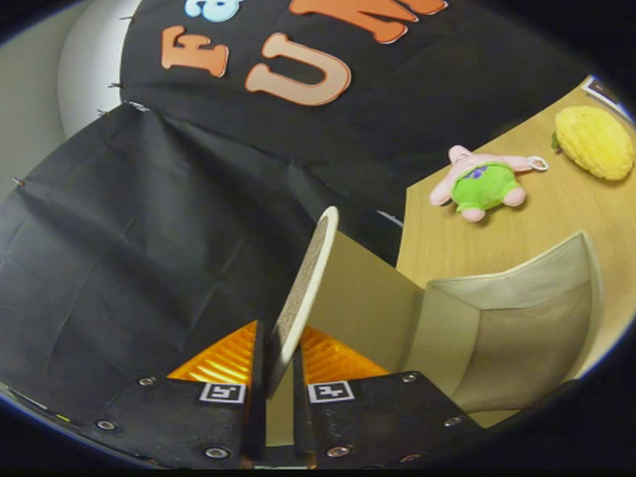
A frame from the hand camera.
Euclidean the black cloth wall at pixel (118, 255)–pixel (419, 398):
0.782 m
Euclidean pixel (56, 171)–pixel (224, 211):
0.606 m
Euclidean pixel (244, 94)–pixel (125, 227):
0.588 m
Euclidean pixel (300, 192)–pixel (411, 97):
0.554 m
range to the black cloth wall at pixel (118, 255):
0.584 m
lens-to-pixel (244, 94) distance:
0.669 m
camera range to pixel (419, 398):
0.066 m
